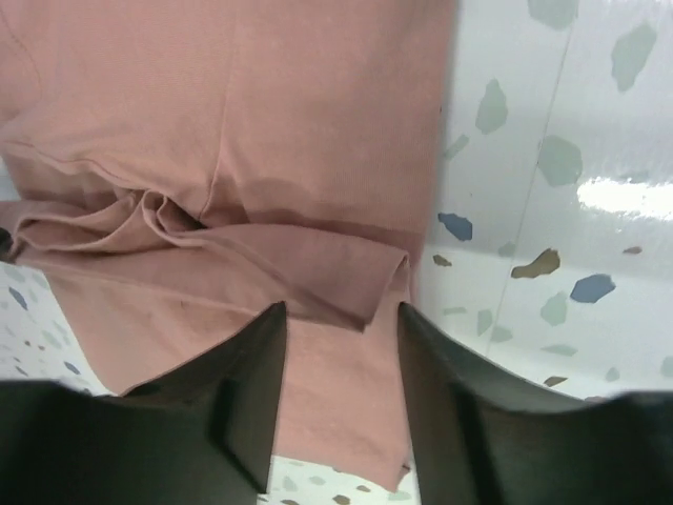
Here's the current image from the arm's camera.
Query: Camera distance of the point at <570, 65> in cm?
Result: The depth of the point at <570, 65> is 12.4 cm.
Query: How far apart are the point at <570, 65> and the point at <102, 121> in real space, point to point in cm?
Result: The point at <570, 65> and the point at <102, 121> are 17.8 cm apart.
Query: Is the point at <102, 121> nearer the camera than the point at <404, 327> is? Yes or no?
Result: no
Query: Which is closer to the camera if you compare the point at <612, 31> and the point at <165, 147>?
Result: When the point at <612, 31> and the point at <165, 147> are compared by distance to the camera, the closer is the point at <612, 31>.
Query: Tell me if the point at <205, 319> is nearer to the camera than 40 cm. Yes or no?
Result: yes
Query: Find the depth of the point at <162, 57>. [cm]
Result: From the lens, the point at <162, 57> is about 15.5 cm away.
